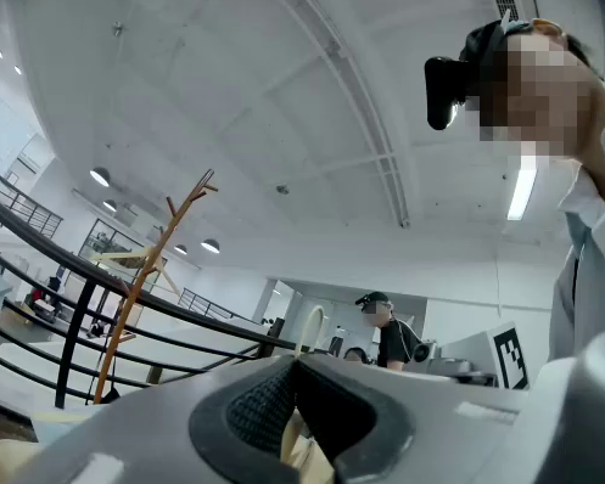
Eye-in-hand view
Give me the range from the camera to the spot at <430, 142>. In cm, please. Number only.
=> 191
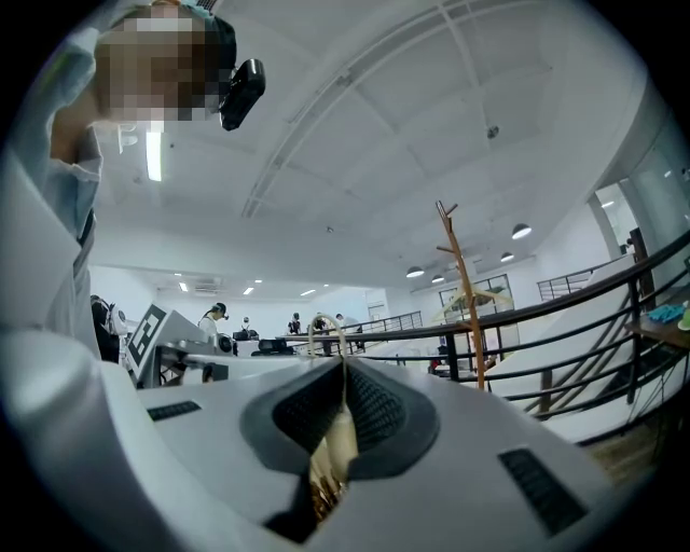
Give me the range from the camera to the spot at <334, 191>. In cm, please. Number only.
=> 302
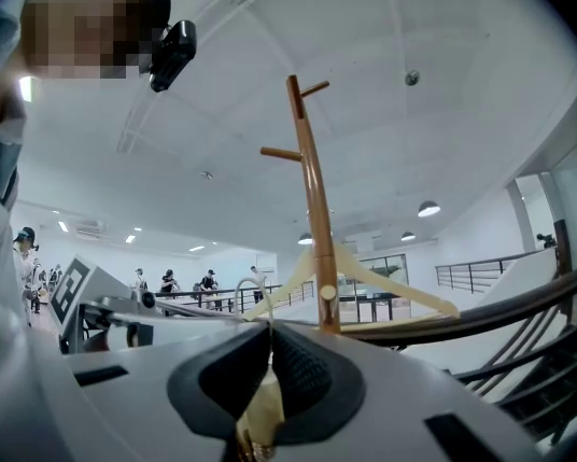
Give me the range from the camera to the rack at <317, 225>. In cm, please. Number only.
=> 25
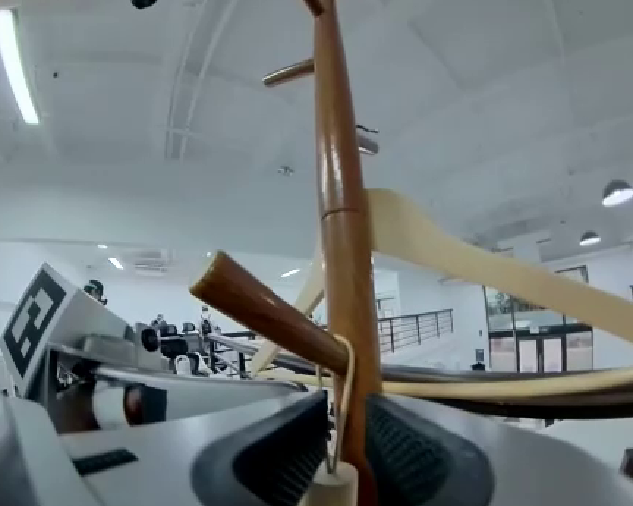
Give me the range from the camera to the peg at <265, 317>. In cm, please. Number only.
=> 8
